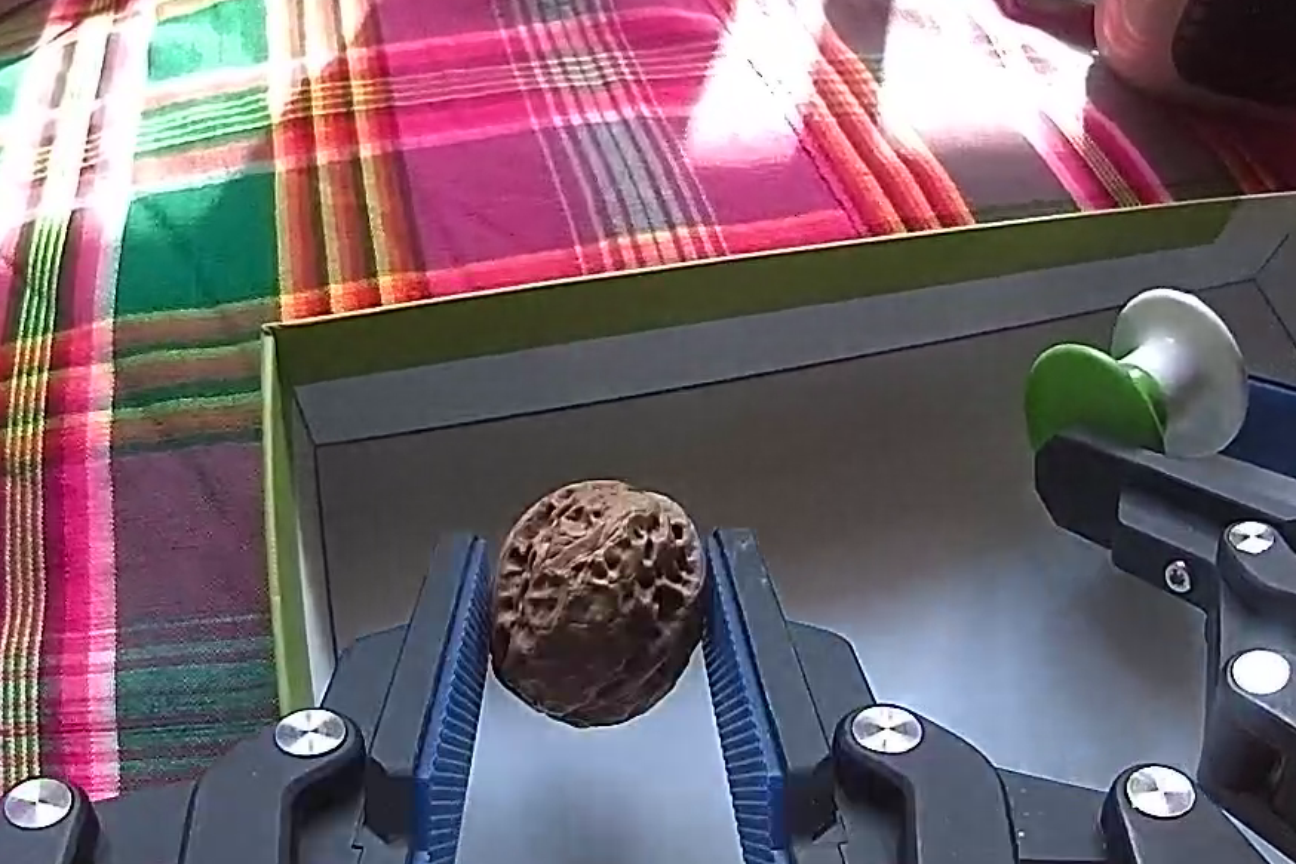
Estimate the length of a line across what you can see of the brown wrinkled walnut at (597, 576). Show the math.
Real size ≈ 3.2 cm
Endpoints: (597, 480), (597, 725)
Size in pixels = 725 - 480 = 245 px
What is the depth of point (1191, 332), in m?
0.14
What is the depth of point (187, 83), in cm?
21.8
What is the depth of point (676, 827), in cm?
12.2
